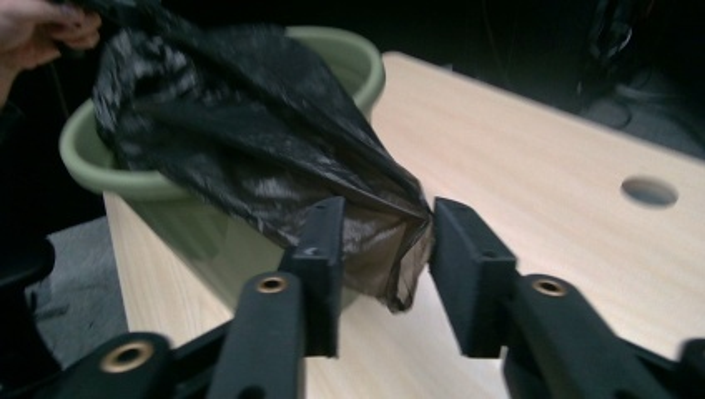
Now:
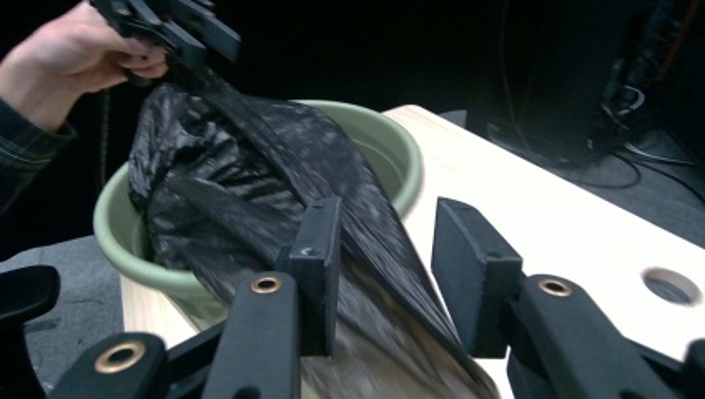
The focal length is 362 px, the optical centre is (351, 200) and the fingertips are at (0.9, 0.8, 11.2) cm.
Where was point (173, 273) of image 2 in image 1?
[137, 176]
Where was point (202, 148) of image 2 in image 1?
[162, 77]
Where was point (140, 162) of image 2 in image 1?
[104, 97]
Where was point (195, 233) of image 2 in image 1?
[164, 149]
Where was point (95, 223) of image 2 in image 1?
[62, 150]
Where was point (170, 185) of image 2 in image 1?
[135, 110]
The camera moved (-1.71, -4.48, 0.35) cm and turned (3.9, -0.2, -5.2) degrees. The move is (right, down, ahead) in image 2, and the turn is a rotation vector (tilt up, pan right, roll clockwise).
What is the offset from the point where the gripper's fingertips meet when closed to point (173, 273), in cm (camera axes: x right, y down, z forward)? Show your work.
Match in image 1: (137, 176)
Lens distortion: small
Corrected for the turn = (137, 176) rotated by (-3.9, 0.2, 5.2) degrees = (141, 182)
Shift in y = 182 - 273 = -91 px
Pixels from centre = 182 - 200 = -18 px
Depth = (focal length * move down - pixels from centre * move ahead) / shift = (362 * (-4.48) - (-18) * 0.35) / (-91) = (-1621.76 - (-6.3)) / (-91) = -1615.46 / (-91) = 17.8 cm
Right of the camera = (x - centre x) * depth / focal length = (173 - 351) * 17.8 / 362 = -8.8 cm
Down from the camera = (y - centre y) * depth / focal length = (273 - 200) * 17.8 / 362 = 3.6 cm
Offset = (right, down, depth) - fingertips = (-8.8, 3.6, 17.8) - (0.9, 0.8, 11.2) = (-9.7, 2.8, 6.6) cm
Would closing now pinch that exact spot? no
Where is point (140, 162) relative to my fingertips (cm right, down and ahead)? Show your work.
Match in image 1: (104, 97)
Lens distortion: small
Corrected for the turn = (104, 97) rotated by (-3.9, 0.2, 5.2) degrees = (119, 102)
Shift in y = 102 - 162 = -60 px
Pixels from centre = 102 - 200 = -98 px
Depth = (focal length * move down - pixels from centre * move ahead) / shift = (362 * (-4.48) - (-98) * 0.35) / (-60) = (-1621.76 - (-34.3)) / (-60) = -1587.46 / (-60) = 26.5 cm
Right of the camera = (x - centre x) * depth / focal length = (140 - 351) * 26.5 / 362 = -15.4 cm
Down from the camera = (y - centre y) * depth / focal length = (162 - 200) * 26.5 / 362 = -2.8 cm
Offset = (right, down, depth) - fingertips = (-15.4, -2.8, 26.5) - (0.9, 0.8, 11.2) = (-16.3, -3.6, 15.3) cm
Would closing now pinch that exact spot? no
